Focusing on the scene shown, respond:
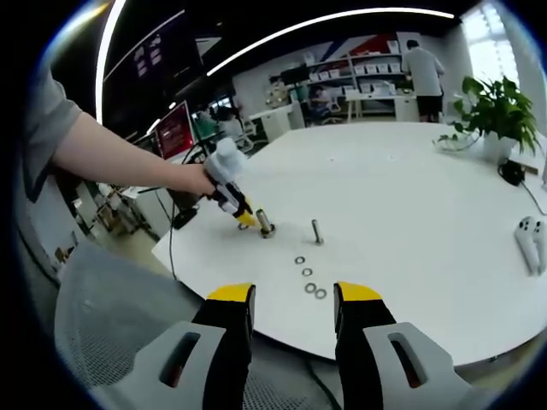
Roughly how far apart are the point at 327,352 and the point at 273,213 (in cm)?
35.6

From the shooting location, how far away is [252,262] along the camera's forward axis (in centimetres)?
35.1

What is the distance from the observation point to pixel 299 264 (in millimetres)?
318

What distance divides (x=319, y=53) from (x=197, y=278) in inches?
227.81

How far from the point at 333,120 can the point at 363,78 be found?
1591mm

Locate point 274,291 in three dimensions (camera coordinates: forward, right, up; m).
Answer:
(0.283, -0.021, -0.147)

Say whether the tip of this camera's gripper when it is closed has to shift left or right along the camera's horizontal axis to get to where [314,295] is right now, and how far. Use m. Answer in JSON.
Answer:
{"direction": "right", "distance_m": 0.032}

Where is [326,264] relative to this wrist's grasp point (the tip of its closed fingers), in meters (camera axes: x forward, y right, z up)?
(0.172, 0.057, -0.048)

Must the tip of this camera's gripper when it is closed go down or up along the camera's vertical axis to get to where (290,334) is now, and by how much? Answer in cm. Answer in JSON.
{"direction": "down", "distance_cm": 13.2}

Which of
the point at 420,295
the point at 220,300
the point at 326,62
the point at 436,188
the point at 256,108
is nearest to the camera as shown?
the point at 220,300

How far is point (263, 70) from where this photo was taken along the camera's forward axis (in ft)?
14.313

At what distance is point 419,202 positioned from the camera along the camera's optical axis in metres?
0.339

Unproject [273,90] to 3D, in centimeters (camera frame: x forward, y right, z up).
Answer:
(429.8, -38.9, 316.5)

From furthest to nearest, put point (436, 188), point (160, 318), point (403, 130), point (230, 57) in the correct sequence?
point (230, 57)
point (403, 130)
point (436, 188)
point (160, 318)

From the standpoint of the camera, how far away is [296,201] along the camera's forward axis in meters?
0.489

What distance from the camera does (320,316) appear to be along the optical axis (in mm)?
225

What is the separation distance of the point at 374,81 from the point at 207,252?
5.216 metres

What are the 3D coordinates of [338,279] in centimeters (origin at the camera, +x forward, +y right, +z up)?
(26.9, 8.3, -12.1)

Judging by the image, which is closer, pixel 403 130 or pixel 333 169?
pixel 333 169

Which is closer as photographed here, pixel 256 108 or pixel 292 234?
pixel 292 234

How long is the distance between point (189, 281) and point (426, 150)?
2.837 ft

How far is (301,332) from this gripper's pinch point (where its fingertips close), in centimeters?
15.3

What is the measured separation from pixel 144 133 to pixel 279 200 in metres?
6.073

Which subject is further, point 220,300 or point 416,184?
point 416,184

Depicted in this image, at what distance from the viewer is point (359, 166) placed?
1.801 feet

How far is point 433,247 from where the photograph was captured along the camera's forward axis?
24.1cm

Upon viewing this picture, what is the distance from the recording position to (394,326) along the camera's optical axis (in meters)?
0.054
